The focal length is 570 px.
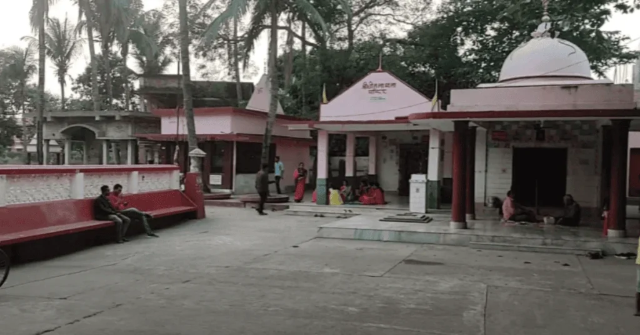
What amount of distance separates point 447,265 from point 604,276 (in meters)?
2.37

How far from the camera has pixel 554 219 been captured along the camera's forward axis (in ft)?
45.5

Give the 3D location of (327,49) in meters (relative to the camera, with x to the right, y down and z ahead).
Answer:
(0.36, -5.40, 25.94)

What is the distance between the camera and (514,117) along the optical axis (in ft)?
38.8

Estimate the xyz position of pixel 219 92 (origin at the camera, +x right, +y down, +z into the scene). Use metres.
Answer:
(-6.09, -4.53, 34.34)

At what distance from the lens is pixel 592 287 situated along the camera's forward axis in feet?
25.9

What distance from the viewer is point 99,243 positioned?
11.4 meters

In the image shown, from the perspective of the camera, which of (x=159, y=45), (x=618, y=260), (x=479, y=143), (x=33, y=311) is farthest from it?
(x=159, y=45)

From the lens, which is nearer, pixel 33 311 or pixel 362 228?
pixel 33 311

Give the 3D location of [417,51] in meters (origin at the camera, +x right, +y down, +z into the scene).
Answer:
(4.47, -5.30, 25.86)

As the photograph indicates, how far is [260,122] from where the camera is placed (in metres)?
24.6

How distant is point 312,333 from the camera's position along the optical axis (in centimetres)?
546

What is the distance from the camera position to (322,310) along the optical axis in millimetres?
6340

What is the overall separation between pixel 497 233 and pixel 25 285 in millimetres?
8911

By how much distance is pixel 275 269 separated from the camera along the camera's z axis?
8.95m

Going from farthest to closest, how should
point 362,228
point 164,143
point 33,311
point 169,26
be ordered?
point 169,26, point 164,143, point 362,228, point 33,311

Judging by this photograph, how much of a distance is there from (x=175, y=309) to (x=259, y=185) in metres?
10.9

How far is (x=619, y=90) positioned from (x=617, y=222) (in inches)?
116

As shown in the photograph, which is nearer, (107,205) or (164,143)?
(107,205)

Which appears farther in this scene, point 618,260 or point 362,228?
point 362,228

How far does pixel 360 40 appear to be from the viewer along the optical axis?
27328 millimetres

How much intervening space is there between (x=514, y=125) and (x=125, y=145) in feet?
64.0

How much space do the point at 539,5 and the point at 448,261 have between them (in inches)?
292
